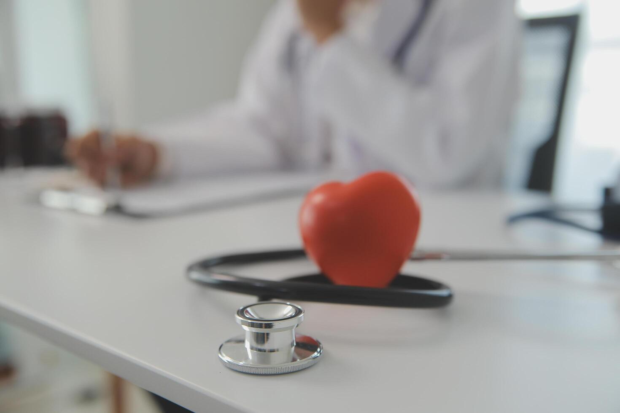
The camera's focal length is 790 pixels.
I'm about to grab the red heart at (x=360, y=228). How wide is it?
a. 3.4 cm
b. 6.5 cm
b

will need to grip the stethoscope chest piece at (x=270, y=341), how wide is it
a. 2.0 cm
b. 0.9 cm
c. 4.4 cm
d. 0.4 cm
c

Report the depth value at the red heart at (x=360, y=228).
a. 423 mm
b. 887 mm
a

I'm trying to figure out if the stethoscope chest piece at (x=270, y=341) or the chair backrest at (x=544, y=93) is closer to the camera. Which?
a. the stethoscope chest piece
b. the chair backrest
a

